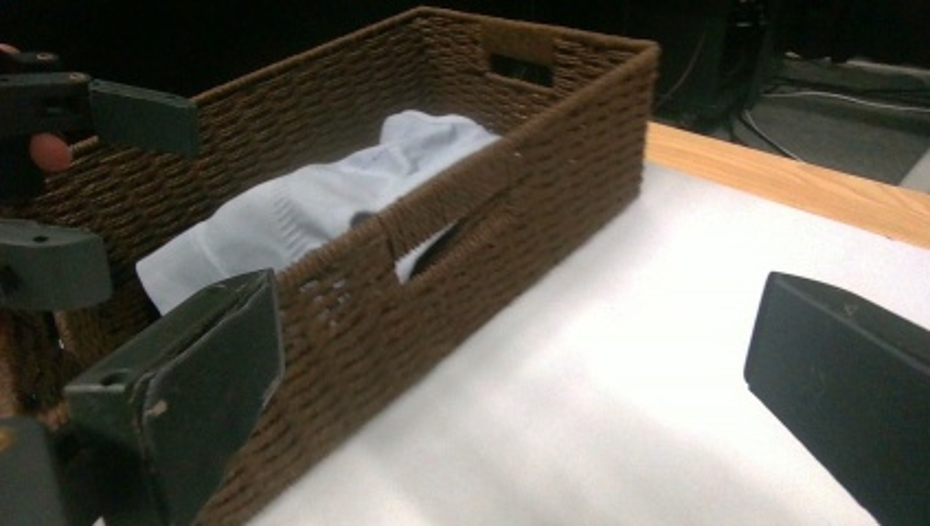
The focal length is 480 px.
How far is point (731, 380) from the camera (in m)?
0.259
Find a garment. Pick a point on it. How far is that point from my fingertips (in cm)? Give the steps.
Where the fingertips would meet: at (502, 290), depth: about 11.2 cm
Garment: at (295, 213), depth: about 32.1 cm
Ahead = object depth - fingertip depth = 32.1 - 11.2 = 20.9 cm
Right of the fingertips: about -12.3 cm
Down from the fingertips: about -3.9 cm
Distance = sqrt(ahead^2 + right^2 + down^2) = sqrt(20.9^2 + (-12.3)^2 + (-3.9)^2) = 24.6 cm
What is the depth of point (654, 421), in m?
0.249
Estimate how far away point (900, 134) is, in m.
1.417
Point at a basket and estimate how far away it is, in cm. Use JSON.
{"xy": [402, 75], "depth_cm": 48.6}
